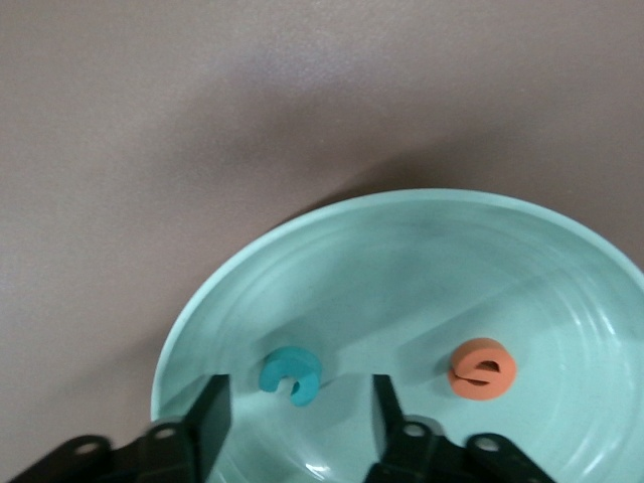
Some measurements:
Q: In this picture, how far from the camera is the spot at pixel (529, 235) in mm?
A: Around 127 mm
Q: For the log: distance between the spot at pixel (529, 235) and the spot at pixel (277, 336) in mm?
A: Around 98 mm
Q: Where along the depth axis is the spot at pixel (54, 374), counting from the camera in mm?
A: Around 167 mm
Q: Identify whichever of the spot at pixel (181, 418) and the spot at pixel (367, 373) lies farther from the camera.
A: The spot at pixel (367, 373)
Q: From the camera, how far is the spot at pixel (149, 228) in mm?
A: Around 146 mm
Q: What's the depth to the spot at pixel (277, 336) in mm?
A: Around 154 mm
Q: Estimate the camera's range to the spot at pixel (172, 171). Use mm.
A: Around 139 mm
